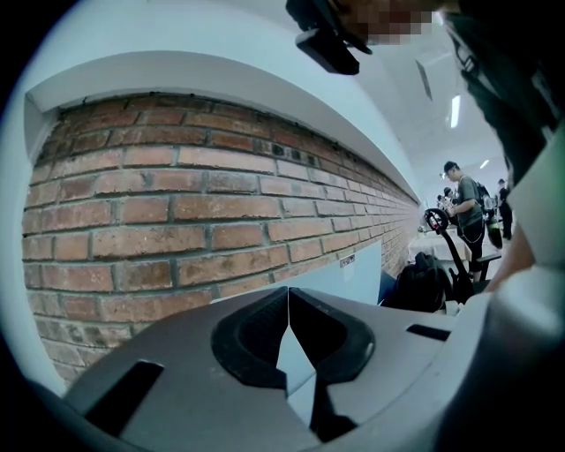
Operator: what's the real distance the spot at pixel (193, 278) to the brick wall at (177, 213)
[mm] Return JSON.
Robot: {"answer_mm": 123}
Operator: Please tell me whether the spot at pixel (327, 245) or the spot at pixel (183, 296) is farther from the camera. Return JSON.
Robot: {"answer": "spot at pixel (327, 245)"}
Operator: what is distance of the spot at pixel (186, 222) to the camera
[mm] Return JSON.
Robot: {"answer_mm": 213}
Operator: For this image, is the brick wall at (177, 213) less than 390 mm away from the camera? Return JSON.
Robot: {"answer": true}
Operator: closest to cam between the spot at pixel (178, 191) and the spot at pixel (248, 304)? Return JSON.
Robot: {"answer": "spot at pixel (248, 304)"}
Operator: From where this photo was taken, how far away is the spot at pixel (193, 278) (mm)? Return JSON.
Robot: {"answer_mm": 204}
